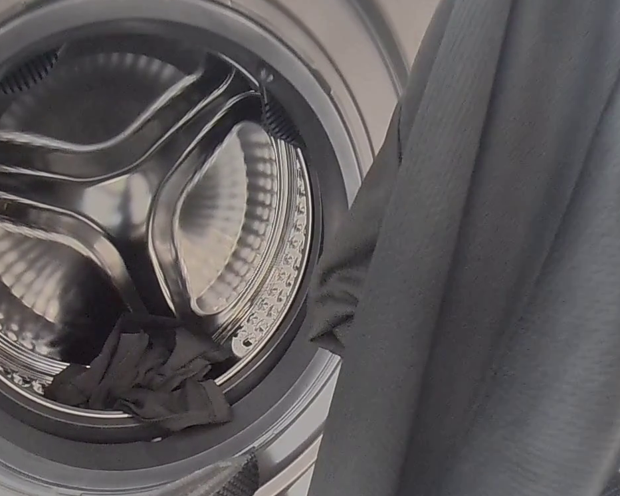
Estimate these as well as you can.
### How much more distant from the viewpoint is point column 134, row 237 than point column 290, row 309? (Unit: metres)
0.105 meters

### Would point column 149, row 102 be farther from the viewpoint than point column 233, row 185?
nope

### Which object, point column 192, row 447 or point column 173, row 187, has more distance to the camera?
point column 173, row 187

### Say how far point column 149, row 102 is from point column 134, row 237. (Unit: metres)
0.168 meters

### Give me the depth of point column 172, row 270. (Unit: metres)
0.483 meters

